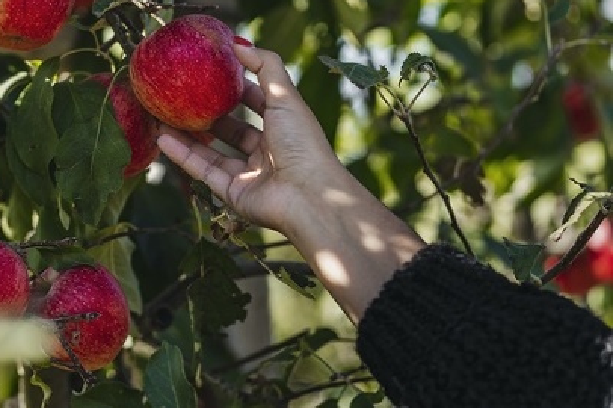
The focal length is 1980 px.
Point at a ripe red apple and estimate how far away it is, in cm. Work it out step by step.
Position in the image: (187, 73)
Edge pixels: (172, 126), (203, 15)
Span in pixels = sqrt((203 - 172)^2 + (126 - 15)^2) = 115 px
Actual span: about 7.9 cm
Depth = focal length * actual span / span in pixels = 1980 * 7.9 / 115 = 136.0 cm
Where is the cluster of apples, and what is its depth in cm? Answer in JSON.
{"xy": [17, 296], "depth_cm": 128.1}
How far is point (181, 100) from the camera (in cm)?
136.7
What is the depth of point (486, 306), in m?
1.246
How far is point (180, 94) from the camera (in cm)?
135.9
